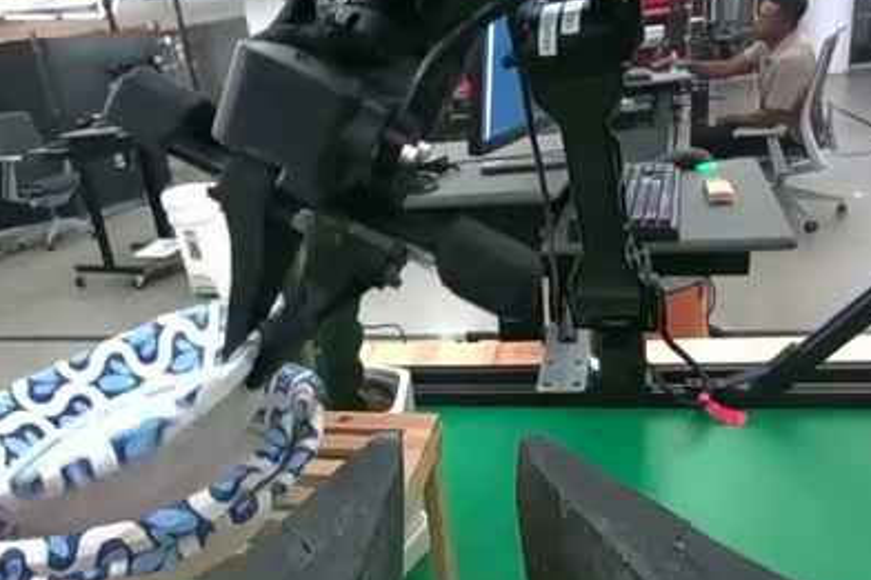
Relative to my fingers, the blue-patterned white bowl seen at (x=101, y=536) is on my left.
To be aimed dead at the blue-patterned white bowl seen at (x=101, y=536), I should move in my camera view down.
In the gripper's forward direction, the gap from the tips to the blue-patterned white bowl seen at (x=101, y=536) measures 11.9cm.
